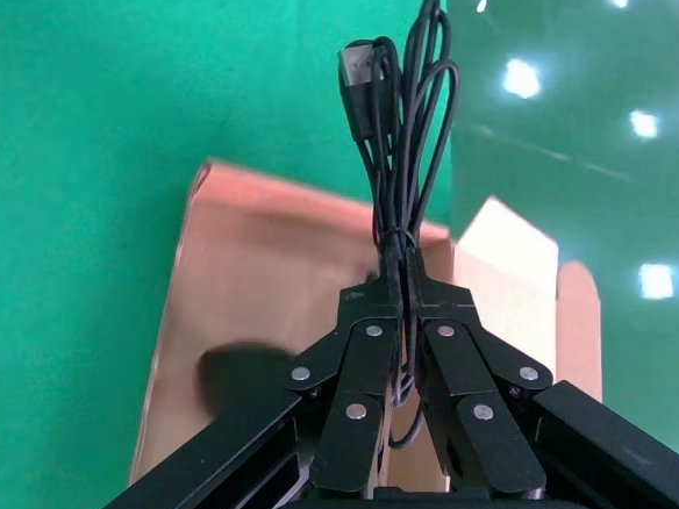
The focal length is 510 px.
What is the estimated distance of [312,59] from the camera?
1.300 feet

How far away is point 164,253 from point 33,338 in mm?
83

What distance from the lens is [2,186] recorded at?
29.1 centimetres

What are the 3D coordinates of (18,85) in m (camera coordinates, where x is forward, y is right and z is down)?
(0.305, -0.185, -0.098)

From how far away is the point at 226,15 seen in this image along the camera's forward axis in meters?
0.372

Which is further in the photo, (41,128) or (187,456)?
(41,128)

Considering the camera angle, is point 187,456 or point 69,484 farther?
point 69,484

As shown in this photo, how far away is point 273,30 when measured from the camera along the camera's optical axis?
0.387 metres

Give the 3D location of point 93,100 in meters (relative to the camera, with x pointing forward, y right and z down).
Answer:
(0.321, -0.150, -0.094)

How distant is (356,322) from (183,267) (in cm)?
22.1

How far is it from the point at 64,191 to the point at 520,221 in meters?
0.365

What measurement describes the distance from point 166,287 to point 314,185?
0.126 metres

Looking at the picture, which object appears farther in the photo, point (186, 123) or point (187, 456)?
point (186, 123)

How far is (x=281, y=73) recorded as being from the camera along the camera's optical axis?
0.382 metres

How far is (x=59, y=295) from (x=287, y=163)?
0.167m

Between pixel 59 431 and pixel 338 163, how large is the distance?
0.811 ft

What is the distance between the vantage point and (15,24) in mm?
311

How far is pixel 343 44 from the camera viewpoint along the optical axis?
16.23 inches

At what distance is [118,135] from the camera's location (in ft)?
1.060

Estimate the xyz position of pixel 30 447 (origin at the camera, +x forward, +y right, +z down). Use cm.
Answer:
(27.1, -16.1, 10.1)

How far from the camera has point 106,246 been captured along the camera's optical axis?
0.307m
